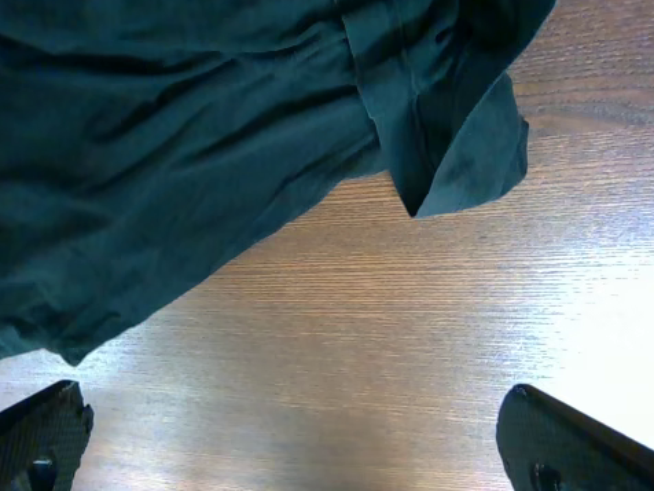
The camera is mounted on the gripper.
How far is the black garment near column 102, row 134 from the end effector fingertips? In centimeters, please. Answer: Distance is 25.8 cm.
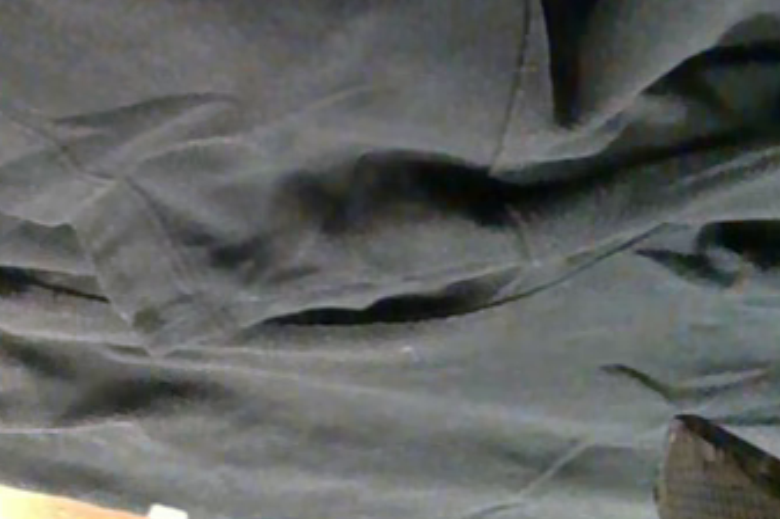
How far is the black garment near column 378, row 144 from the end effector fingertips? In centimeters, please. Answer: Distance is 8.6 cm.
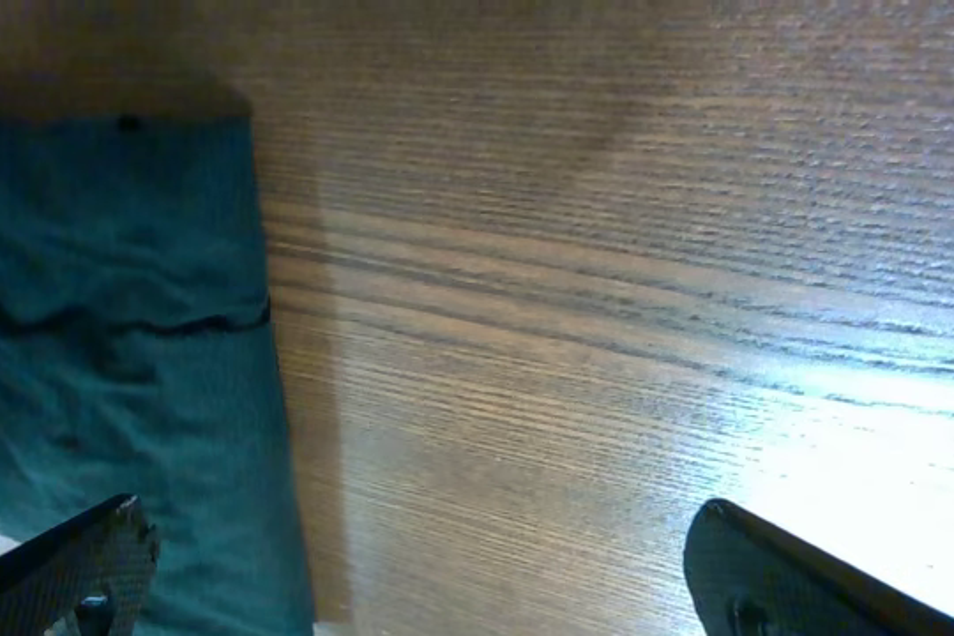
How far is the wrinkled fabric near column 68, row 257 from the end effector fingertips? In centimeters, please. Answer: Distance is 16.0 cm.
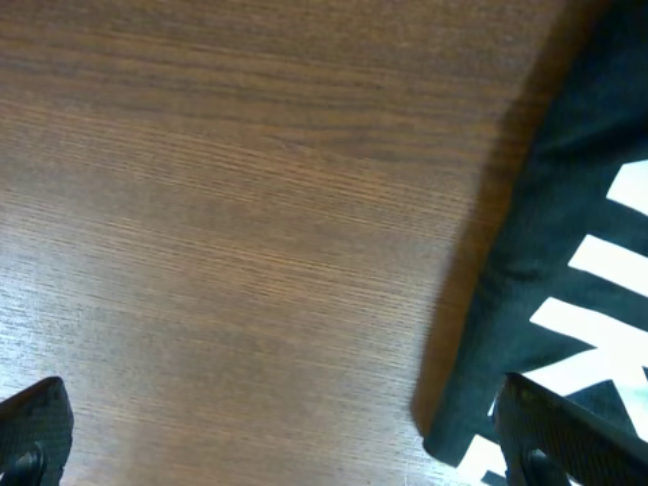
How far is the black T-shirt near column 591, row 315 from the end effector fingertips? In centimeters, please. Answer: Distance is 16.2 cm.
